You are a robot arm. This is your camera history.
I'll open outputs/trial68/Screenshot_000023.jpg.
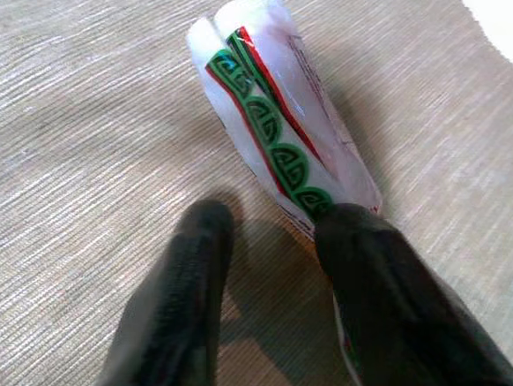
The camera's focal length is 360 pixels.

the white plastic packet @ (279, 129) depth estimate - 10 centimeters
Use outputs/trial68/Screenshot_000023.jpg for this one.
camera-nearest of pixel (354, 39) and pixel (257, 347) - pixel (257, 347)
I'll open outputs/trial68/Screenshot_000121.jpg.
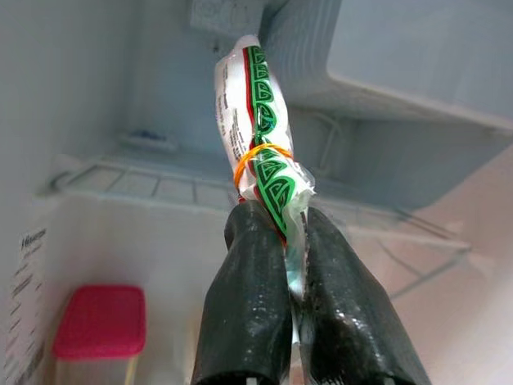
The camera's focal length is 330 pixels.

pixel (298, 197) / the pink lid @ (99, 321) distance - 24 centimeters
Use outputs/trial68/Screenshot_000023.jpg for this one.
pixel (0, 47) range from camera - 10 centimeters
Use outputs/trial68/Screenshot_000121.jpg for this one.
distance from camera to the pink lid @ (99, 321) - 26 centimeters
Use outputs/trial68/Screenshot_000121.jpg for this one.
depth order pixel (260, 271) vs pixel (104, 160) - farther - pixel (104, 160)
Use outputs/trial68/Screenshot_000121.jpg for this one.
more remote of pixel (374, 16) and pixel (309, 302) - pixel (374, 16)
